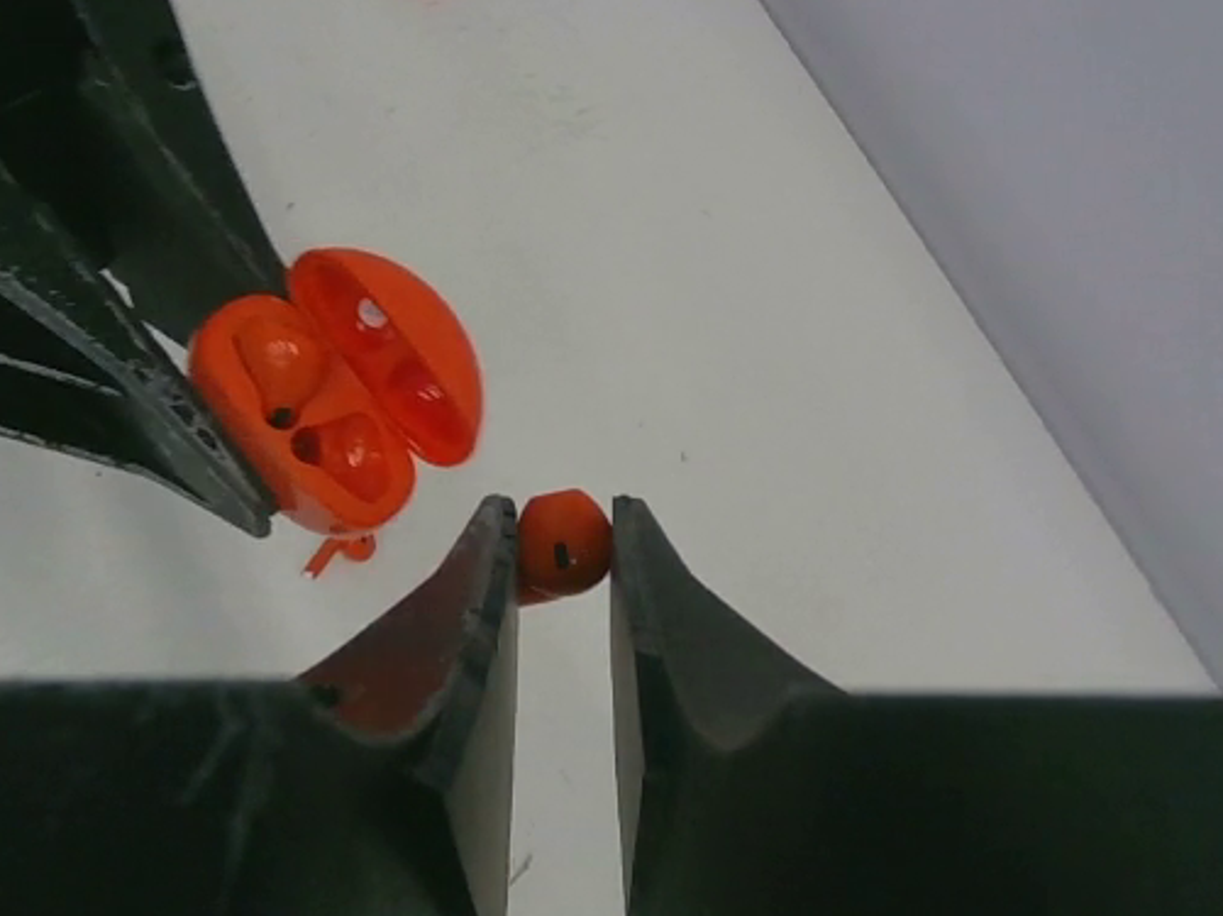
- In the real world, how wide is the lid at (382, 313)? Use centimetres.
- 2.1 centimetres
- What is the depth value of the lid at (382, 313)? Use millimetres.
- 165 millimetres
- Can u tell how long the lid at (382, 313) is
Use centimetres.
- 4.2 centimetres
